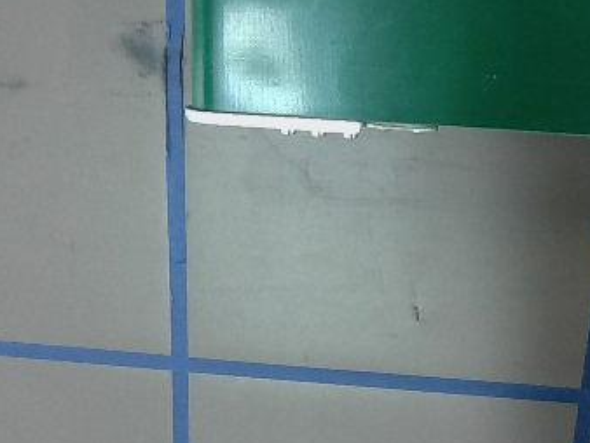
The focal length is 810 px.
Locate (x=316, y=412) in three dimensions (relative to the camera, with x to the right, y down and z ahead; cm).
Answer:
(1.4, 11.4, 49.2)

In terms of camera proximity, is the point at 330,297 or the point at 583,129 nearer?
the point at 583,129

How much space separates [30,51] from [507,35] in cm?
26.1

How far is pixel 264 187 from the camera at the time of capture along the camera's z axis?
45.4 cm

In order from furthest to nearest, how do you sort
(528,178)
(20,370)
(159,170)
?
(20,370), (159,170), (528,178)

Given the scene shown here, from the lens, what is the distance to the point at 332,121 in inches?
14.32

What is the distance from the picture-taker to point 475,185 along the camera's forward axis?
1.419 ft

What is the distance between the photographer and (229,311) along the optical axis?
0.481m

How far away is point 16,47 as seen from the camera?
17.91 inches

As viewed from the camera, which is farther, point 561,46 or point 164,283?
point 164,283

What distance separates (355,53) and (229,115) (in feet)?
0.209

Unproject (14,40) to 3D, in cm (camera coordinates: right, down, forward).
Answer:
(-15.0, -9.8, 45.4)

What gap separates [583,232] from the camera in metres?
0.429

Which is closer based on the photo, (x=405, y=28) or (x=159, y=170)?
(x=405, y=28)

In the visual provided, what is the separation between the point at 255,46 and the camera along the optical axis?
361mm

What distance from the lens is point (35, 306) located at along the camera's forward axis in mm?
502

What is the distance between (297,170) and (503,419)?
191mm

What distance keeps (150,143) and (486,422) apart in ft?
0.828

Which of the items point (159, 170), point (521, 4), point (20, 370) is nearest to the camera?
point (521, 4)

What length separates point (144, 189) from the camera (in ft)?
1.533

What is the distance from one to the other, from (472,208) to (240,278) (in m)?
0.139

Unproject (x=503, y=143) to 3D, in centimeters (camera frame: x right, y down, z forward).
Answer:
(11.2, -4.2, 42.3)

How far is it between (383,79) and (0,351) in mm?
304
